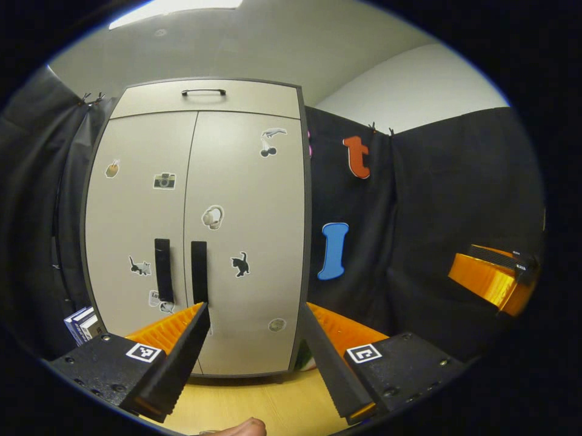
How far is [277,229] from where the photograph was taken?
392 millimetres

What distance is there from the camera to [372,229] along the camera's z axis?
3.315ft

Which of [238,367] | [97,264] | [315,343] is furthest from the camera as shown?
[238,367]

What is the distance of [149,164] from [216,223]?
0.664 ft

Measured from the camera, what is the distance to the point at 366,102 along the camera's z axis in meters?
1.432

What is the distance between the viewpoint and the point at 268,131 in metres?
0.395

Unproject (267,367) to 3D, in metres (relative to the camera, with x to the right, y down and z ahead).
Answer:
(-0.037, 0.467, 0.379)

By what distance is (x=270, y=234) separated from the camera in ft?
1.265

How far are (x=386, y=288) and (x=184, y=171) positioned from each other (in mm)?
1221

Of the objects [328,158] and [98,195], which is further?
[328,158]

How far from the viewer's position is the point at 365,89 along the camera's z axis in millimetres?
1395

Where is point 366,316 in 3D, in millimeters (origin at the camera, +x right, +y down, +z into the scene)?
(516, 699, 1033)

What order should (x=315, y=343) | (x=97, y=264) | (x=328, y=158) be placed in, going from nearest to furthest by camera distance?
(x=315, y=343) → (x=97, y=264) → (x=328, y=158)

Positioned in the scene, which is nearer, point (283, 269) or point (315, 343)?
point (315, 343)

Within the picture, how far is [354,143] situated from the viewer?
0.972m

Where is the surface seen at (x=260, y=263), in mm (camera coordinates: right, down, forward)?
(-58, 105, 376)

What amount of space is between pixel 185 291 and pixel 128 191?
263 mm

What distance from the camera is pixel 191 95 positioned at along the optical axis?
13.23 inches

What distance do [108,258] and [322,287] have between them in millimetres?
900

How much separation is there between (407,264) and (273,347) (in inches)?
35.10

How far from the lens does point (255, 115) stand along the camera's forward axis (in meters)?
0.387

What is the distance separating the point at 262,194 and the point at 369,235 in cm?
80.9

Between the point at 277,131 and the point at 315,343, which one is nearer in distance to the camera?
the point at 315,343
